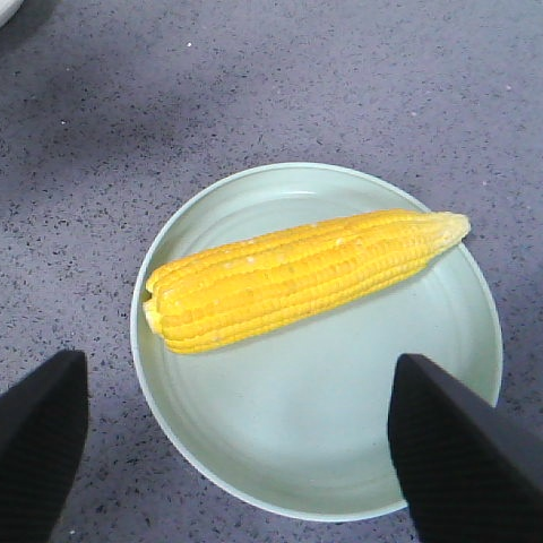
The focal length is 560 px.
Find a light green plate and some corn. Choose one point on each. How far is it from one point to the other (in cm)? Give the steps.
Light green plate: pixel (278, 413), depth ≈ 28.5 cm
Corn: pixel (217, 296), depth ≈ 26.8 cm
Gap in the image plane ≈ 6.8 cm
Depth gap = 28.5 − 26.8 = 1.7 cm
Total distance = √(gap in the image plane² + depth gap²) = √(6.8² + 1.7²) = 7.0 cm
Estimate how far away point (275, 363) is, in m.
0.30
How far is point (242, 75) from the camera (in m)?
0.40
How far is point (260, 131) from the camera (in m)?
0.38
